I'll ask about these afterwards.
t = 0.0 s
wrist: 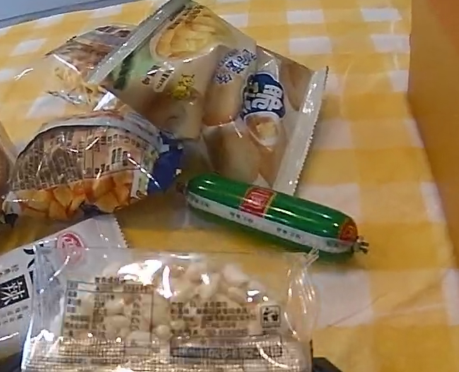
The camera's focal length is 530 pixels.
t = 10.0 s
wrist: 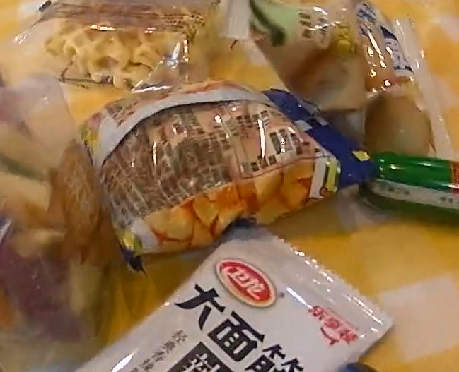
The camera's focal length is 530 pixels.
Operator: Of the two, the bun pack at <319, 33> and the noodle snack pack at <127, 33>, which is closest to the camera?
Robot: The bun pack.
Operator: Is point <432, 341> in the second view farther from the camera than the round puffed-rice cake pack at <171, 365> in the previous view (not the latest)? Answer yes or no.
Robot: Yes.
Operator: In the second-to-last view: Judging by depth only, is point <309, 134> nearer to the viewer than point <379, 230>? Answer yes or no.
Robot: No.
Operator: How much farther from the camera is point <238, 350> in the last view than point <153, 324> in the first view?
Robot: 2.6 centimetres.
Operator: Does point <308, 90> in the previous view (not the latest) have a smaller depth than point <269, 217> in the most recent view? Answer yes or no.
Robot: No.
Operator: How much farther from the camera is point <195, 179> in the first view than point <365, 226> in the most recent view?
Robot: 5.7 centimetres.
